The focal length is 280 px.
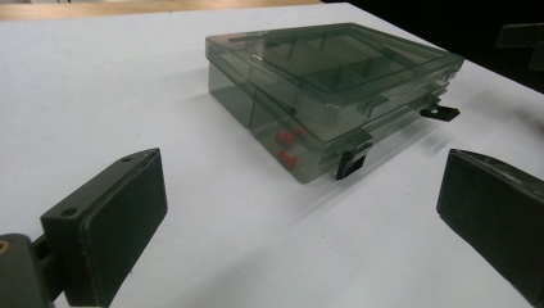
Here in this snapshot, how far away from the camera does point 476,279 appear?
0.170 meters

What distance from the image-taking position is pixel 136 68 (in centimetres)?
25.9

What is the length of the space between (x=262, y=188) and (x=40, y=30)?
10.95 inches

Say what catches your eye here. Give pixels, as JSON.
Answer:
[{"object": "box", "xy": [334, 84]}]

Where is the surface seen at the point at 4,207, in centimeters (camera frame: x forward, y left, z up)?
(14.3, 13.8, -2.7)

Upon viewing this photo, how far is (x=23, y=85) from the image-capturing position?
0.211 meters

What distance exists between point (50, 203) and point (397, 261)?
7.87 inches

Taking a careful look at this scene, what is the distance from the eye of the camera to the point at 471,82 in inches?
16.01

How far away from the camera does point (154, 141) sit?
0.645 feet

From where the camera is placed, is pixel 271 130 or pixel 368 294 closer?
pixel 368 294

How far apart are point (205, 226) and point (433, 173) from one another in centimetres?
19.2

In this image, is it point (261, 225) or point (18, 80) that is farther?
point (18, 80)

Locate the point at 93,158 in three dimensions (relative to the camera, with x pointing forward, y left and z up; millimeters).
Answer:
(176, 114, -3)

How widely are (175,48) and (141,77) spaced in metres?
0.071

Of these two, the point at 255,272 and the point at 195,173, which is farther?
the point at 195,173

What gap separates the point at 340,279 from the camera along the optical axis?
5.99 inches

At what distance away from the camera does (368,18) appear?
53.8cm

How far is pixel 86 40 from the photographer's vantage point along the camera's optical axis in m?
0.276
